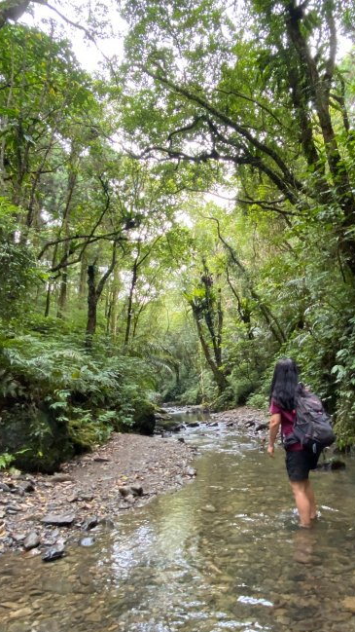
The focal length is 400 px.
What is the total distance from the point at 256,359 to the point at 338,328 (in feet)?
48.8

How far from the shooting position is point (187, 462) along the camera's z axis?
1006 cm

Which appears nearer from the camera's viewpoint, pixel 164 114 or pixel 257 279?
pixel 164 114

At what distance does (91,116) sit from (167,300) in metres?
25.6

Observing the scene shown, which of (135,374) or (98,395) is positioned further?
(135,374)

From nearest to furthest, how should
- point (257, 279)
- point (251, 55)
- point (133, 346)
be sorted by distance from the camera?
point (251, 55)
point (133, 346)
point (257, 279)

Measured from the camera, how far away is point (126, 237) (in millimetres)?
18896

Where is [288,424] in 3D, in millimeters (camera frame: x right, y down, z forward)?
(1508, 1463, 5216)

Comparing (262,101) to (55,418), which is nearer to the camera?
(55,418)

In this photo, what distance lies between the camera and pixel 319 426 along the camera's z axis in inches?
196

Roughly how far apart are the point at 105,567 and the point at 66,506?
2049 millimetres

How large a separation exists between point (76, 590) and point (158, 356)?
18.3 metres

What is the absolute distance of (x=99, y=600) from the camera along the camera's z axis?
362cm

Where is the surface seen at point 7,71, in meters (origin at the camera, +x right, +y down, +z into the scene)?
(-5.46, -7.92, 13.73)

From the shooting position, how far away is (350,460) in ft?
27.7

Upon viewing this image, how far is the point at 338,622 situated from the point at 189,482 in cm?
518

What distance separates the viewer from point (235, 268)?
25.9 meters

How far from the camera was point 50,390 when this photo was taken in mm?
8508

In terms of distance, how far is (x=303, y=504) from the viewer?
5033 mm

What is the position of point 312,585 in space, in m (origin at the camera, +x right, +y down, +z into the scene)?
(1.28, 2.54, 3.57)

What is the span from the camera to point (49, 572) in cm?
421

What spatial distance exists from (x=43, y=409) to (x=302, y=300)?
793 cm

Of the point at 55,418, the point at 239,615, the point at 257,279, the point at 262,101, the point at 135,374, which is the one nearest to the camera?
the point at 239,615
